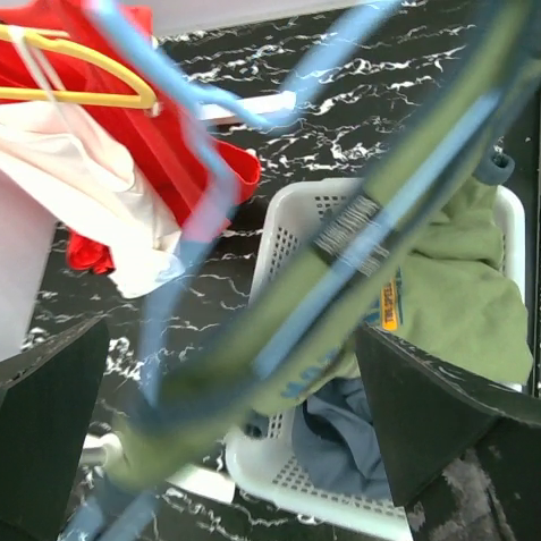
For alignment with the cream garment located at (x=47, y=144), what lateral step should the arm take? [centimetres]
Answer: Left 20.2 centimetres
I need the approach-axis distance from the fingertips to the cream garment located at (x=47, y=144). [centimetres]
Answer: About 32.7 centimetres
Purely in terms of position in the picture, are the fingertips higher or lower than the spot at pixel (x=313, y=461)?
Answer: Higher
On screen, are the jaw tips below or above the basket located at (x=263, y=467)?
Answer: Above
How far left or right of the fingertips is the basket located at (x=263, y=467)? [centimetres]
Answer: Right 3.1 centimetres
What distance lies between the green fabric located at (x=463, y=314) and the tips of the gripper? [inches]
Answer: About 11.8 inches
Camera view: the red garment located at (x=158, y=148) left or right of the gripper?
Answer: Left
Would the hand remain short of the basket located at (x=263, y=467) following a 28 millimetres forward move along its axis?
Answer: Yes
